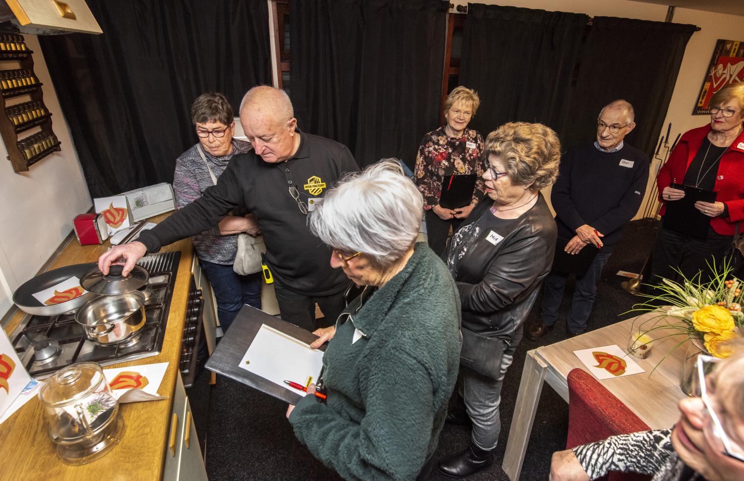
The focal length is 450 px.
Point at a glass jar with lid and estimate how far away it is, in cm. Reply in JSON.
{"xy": [81, 412], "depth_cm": 90.9}
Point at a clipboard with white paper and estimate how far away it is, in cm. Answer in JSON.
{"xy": [255, 343], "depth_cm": 120.5}
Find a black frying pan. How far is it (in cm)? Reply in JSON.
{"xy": [47, 283], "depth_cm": 135.2}
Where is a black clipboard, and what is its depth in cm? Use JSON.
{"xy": [242, 343], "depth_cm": 118.7}
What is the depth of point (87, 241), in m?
1.734
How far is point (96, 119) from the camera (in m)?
1.979
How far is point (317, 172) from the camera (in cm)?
154.8
